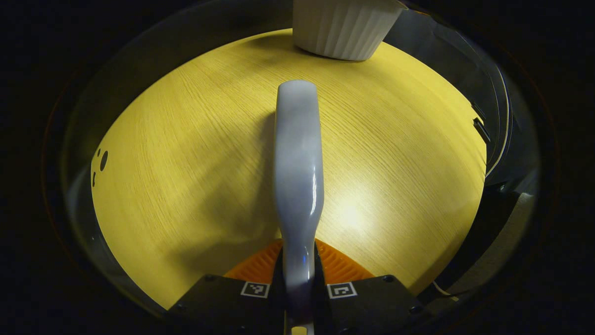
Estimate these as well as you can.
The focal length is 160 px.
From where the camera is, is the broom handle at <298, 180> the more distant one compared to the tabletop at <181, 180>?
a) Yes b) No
b)
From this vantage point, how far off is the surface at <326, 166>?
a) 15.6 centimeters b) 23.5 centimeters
a)
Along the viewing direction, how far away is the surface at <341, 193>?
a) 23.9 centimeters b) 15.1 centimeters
b)
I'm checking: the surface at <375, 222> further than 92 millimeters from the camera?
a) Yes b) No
a)
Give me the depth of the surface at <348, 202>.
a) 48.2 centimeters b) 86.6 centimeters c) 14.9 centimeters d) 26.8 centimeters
c)
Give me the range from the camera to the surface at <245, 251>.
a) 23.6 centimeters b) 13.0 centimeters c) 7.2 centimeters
b)
